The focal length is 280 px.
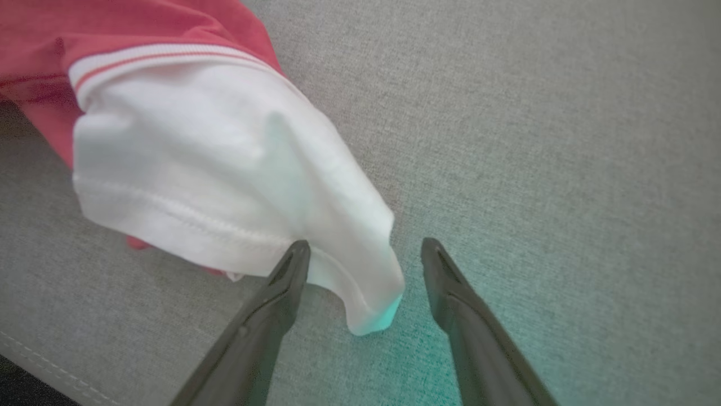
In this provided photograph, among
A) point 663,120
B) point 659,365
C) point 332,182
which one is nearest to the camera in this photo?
point 332,182

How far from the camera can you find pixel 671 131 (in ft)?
0.47

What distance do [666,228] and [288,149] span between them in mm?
173

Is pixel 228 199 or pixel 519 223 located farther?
pixel 519 223

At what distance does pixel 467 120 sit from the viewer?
14.1 cm

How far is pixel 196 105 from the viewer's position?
0.09m

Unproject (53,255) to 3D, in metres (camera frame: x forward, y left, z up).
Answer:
(0.131, 0.153, -0.015)

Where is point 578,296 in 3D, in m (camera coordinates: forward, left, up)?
(0.117, -0.093, -0.030)

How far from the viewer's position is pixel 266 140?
0.287ft

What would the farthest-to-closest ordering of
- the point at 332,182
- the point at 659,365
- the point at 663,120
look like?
the point at 663,120 → the point at 659,365 → the point at 332,182

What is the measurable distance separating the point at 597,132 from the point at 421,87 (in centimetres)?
9.5

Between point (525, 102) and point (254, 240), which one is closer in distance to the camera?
point (254, 240)

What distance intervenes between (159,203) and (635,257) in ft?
0.64

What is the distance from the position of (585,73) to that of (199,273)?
231mm

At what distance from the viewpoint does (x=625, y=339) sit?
4.43 inches

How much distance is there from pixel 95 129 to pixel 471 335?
12.4 centimetres

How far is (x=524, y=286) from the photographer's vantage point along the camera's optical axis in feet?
0.39

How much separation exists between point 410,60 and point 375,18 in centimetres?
4.0

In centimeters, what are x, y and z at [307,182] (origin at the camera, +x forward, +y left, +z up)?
(9.2, 1.8, 1.4)

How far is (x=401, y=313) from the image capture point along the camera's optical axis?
0.12 metres

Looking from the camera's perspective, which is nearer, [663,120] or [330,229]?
[330,229]

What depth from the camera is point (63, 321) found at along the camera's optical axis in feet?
0.41

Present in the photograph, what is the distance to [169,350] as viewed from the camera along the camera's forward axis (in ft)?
0.39
